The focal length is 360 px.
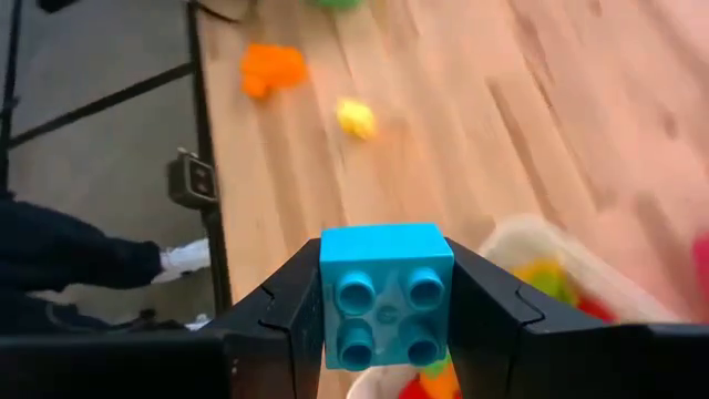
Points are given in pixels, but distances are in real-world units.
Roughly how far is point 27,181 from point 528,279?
2.21 m

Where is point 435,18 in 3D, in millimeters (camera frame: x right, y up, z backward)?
(94, 203, -406)

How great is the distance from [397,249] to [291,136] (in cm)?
34.3

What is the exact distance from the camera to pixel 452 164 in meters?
0.36

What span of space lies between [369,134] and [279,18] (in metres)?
0.21

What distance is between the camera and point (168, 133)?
5.045 ft

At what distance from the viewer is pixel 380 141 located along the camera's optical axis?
383mm

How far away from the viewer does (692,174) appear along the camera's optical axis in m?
0.30

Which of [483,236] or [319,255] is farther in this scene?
[483,236]

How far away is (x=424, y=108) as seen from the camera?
1.247ft

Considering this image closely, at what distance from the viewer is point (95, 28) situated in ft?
6.18

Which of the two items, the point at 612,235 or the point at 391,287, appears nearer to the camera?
the point at 391,287

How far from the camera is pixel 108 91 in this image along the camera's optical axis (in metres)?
1.72

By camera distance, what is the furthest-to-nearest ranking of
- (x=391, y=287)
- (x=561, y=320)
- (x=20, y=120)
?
(x=20, y=120) → (x=391, y=287) → (x=561, y=320)

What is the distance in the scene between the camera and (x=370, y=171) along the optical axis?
0.38m

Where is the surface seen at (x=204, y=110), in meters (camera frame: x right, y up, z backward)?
(-0.189, 0.112, -0.459)

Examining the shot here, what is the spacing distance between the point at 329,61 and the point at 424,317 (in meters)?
0.39

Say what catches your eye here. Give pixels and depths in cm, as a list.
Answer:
- small blue studded plastic brick [386, 290]: 8.9 cm
